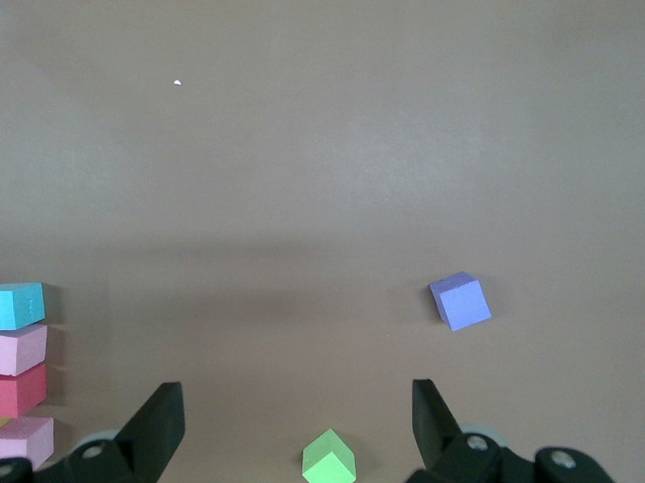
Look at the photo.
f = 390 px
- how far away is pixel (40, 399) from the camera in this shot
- about 62.7 cm
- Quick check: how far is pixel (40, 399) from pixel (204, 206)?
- about 41.6 cm
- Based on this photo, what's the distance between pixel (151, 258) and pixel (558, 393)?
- about 68.5 cm
